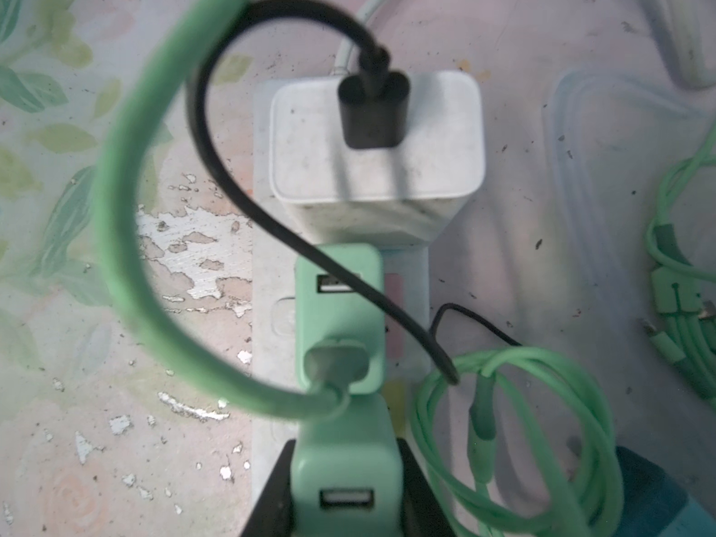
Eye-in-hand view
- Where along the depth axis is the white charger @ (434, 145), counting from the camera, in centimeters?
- That's 7.7 cm.
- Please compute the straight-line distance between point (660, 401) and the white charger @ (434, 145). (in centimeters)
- Approximately 17.7 cm.
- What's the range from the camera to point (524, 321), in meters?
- Its depth is about 0.161 m.
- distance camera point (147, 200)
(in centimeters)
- About 16.8 cm.
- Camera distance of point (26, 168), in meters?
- About 0.171 m from the camera.
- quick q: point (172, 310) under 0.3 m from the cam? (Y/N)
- Y
